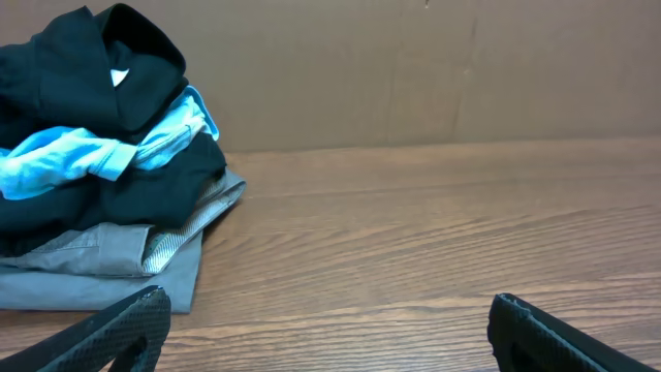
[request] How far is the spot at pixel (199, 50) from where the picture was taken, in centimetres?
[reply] It's about 51.7 cm away.
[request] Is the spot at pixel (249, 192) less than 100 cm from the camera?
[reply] Yes
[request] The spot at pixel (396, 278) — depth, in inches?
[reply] About 13.6 in.
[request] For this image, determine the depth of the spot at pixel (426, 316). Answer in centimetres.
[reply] About 30.2 cm.
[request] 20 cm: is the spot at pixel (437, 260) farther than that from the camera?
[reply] Yes
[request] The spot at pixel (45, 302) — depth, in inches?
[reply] It's 10.8 in away.
